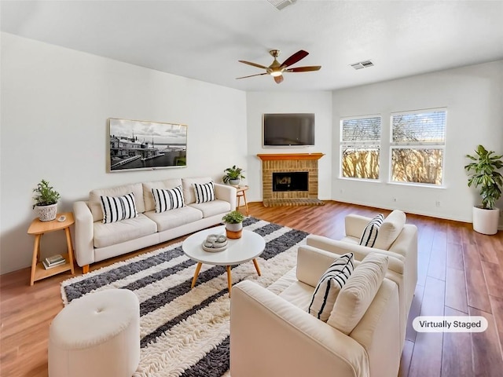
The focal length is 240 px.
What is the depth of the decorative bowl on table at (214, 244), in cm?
246.3
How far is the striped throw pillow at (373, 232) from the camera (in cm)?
201.8
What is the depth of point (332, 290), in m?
1.262
